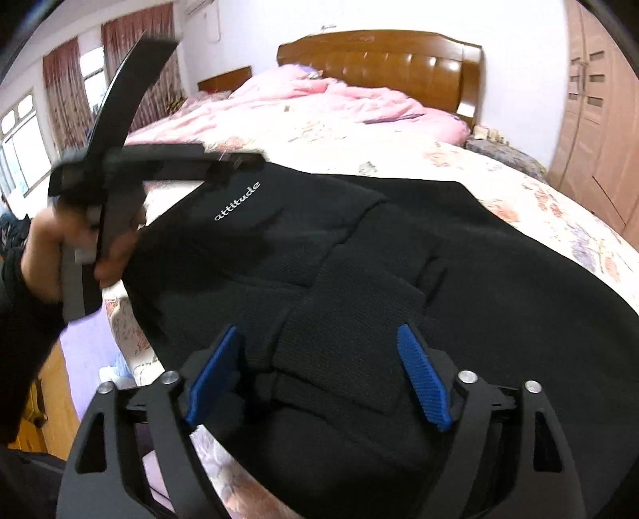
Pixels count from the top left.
Compute the depth of point x=341, y=362 in camera coordinates. -> About 11.9 cm from the camera.
point x=145, y=291 vs point x=266, y=458, which is further away -> Looks like point x=145, y=291.
For this image, determine the depth of point x=458, y=154. -> Point x=458, y=154 sits about 37.2 cm away.
In this image, which is closer: point x=472, y=394 or point x=317, y=219? -> The nearer one is point x=472, y=394.
what depth is point x=224, y=373 at -> The depth is 8.9 cm.
